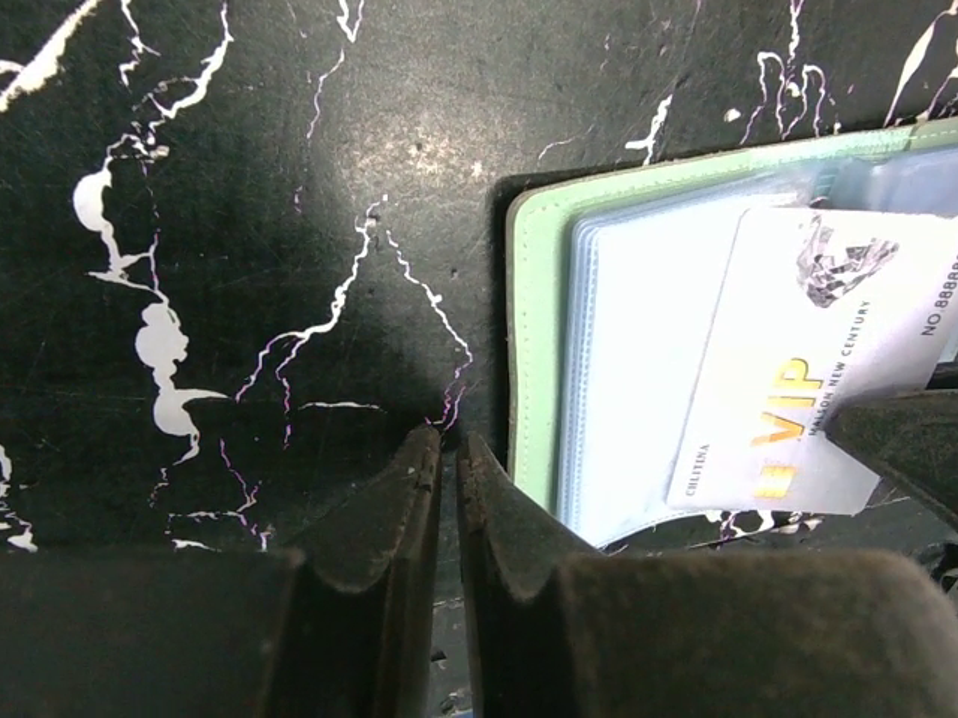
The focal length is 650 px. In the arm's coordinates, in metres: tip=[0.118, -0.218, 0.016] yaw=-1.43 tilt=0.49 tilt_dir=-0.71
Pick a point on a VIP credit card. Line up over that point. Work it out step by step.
VIP credit card: at (847, 283)
Going straight down, the gripper lands at: (441, 436)
Error right in the picture ≈ 0.083 m
Error up in the picture ≈ 0.037 m
Picture right, in the arm's axes = (cos(yaw), sin(yaw)) = (cos(-1.43), sin(-1.43)) = (0.140, -0.990)
Picture up, in the arm's axes = (-sin(yaw), cos(yaw)) = (0.990, 0.140)
Move = error right × picture right + error up × picture up = 0.083 × (0.140, -0.990) + 0.037 × (0.990, 0.140) = (0.048, -0.077) m
Target = tip + move = (0.118, -0.218) + (0.048, -0.077) = (0.166, -0.295) m
Distance to move = √(0.048² + (-0.077)²) = 0.091 m
Lined up before moving (within 0.02 m)? 0.091 ≥ 0.02, so no
